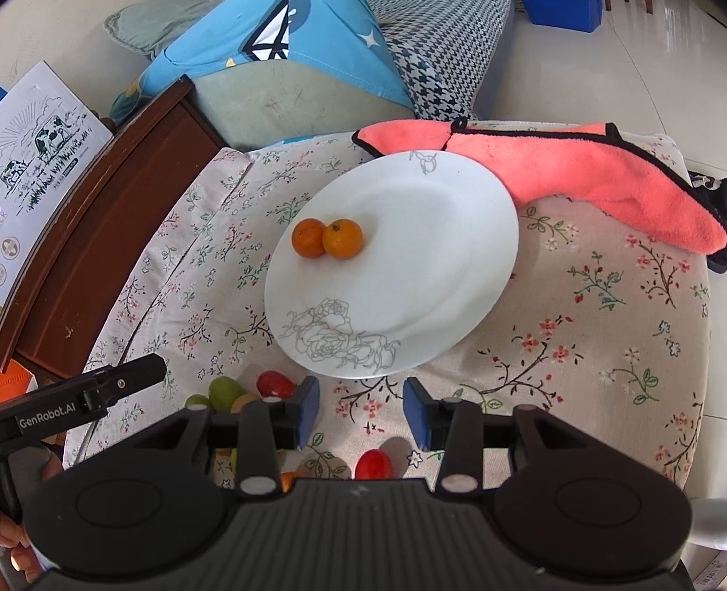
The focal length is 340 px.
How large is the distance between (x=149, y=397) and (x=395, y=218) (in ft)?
0.99

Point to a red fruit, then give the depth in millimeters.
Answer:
(373, 464), 169 millimeters

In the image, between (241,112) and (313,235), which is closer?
(313,235)

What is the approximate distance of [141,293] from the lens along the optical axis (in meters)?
0.38

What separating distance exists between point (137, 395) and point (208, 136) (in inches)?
16.02

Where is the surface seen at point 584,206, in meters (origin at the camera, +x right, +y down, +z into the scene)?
(0.167, -0.068, 0.213)

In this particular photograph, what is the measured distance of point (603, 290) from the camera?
0.18 meters

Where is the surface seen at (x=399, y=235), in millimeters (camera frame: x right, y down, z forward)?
(28, -46, 258)

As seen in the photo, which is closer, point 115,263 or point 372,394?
point 372,394

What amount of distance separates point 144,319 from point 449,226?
1.269 feet

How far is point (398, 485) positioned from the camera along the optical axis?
5.6cm

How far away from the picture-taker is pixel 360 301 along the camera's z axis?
0.793 feet

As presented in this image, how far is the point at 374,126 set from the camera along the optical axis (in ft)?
1.05

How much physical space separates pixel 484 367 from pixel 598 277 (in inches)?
3.84

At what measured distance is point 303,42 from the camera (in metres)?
0.30

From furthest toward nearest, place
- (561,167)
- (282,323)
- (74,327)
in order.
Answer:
(74,327) → (282,323) → (561,167)

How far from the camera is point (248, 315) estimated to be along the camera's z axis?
0.29 metres

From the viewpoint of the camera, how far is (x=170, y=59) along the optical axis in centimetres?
36.7
